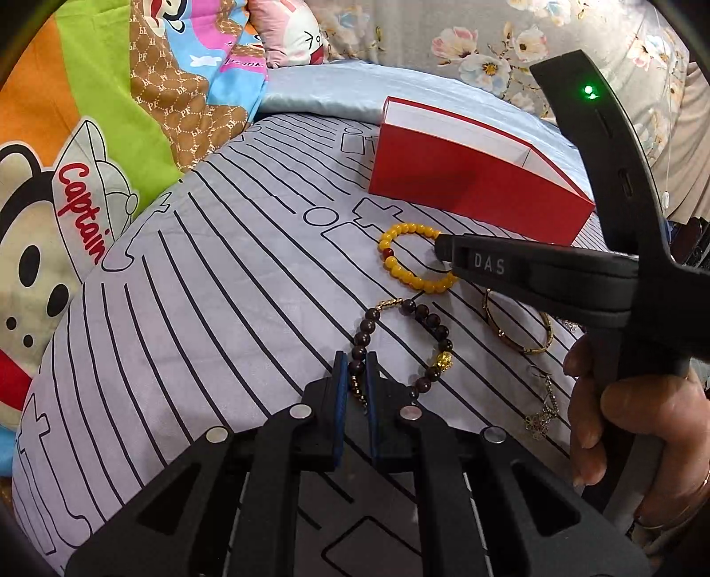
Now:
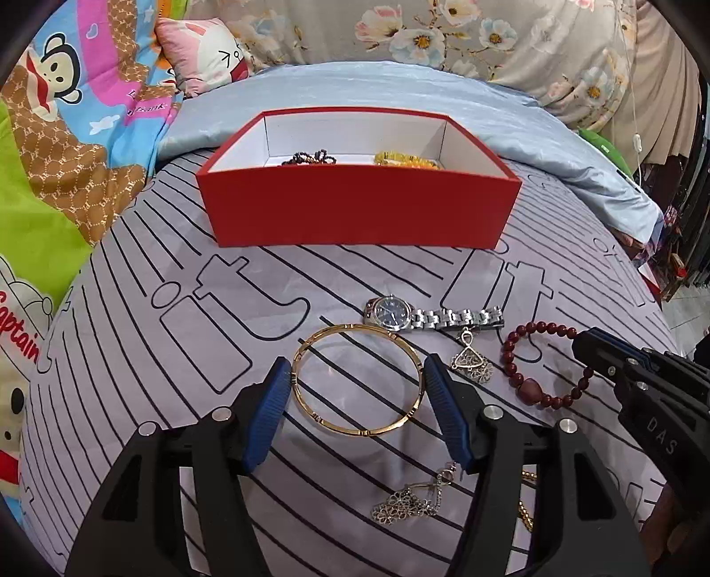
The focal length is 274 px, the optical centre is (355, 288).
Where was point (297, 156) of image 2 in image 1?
hidden
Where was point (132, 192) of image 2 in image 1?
[232, 131]
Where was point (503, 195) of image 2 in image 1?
[583, 212]
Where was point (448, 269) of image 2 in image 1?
hidden
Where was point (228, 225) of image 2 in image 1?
[388, 176]
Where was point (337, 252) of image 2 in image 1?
[472, 224]
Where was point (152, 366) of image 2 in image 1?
[318, 274]
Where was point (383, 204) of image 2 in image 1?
[512, 196]
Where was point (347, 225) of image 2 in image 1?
[483, 204]
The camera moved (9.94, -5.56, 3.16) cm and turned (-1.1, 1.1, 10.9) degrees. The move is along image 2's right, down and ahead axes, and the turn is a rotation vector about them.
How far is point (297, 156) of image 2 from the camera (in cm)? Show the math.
In image 1: hidden, so can't triangulate
Depth by eye ≈ 25.8 cm
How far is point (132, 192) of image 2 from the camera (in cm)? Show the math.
In image 1: (232, 131)
Lens distortion: too large to triangulate
Depth by eye ≈ 27.6 cm
